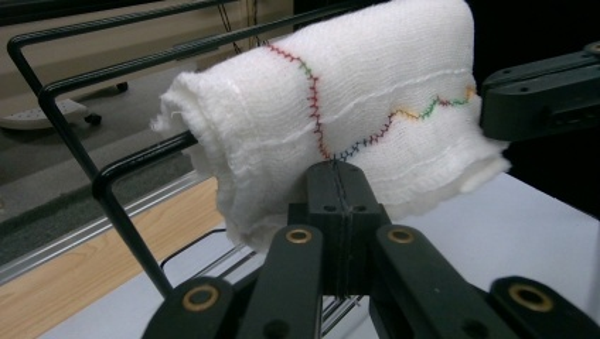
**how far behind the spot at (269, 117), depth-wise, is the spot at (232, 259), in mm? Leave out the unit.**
250

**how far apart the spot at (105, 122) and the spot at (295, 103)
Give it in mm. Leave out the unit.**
1751

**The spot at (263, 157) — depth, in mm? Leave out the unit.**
100

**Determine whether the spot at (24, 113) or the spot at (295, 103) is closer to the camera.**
spot at (295, 103)

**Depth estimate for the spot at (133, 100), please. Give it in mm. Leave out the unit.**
1684

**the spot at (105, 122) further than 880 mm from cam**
Yes

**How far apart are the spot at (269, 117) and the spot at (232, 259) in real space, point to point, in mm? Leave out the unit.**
284

